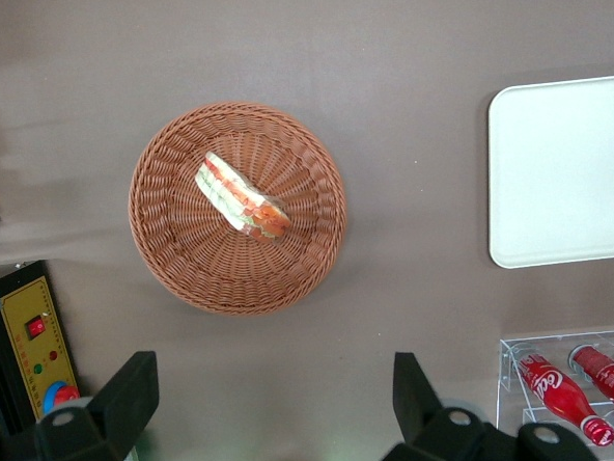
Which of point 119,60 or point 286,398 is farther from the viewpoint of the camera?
point 286,398

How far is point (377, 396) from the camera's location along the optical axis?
667 millimetres

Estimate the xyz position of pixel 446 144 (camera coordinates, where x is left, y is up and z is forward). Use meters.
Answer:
(-0.202, 0.124, 0.579)

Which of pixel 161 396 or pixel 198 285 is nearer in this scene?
pixel 198 285

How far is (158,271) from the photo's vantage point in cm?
56.0

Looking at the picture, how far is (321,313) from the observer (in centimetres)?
63.4

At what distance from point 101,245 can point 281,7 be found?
0.43 metres

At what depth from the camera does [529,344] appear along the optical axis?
648 mm

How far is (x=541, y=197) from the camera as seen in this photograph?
59.4 cm

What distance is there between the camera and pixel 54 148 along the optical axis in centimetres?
57.8

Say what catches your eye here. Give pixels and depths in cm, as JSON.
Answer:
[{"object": "sandwich", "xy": [243, 197], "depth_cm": 48.1}, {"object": "basket", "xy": [166, 250], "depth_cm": 58.4}]

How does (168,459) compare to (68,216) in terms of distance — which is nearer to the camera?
(68,216)

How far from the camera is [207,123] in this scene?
53.4 cm

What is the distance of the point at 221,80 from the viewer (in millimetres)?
558

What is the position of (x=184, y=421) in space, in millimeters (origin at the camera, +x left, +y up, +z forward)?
(207, -321, 676)

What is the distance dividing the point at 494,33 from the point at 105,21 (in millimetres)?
530

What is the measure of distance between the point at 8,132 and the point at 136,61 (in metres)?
0.21

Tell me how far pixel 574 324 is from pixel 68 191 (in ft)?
2.66
